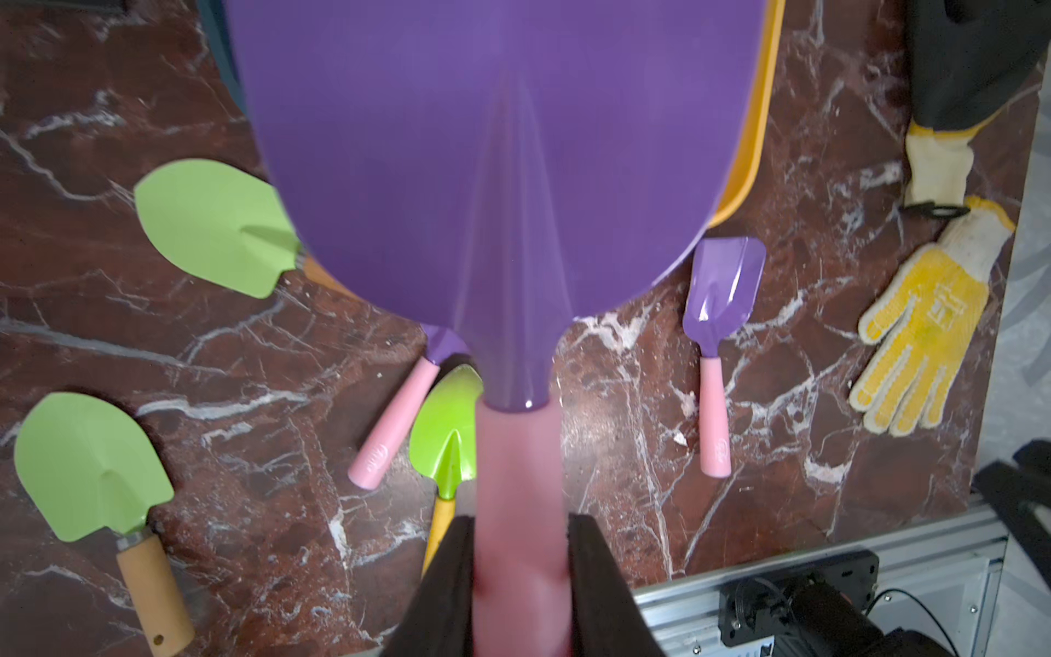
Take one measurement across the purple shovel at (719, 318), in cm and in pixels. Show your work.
Physical span ≈ 17.9 cm
Edges: (699, 445), (732, 237)
Apparent span = sqrt((732 - 699)^2 + (445 - 237)^2) = 211 px
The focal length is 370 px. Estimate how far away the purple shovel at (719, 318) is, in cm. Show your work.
Depth = focal length * physical span / apparent span = 370 * 17.9 / 211 = 31.4 cm
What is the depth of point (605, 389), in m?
0.34
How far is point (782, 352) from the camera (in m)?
0.37
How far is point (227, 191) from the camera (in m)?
0.25
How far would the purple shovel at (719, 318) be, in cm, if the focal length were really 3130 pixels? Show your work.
Depth = focal length * physical span / apparent span = 3130 * 17.9 / 211 = 265.5 cm
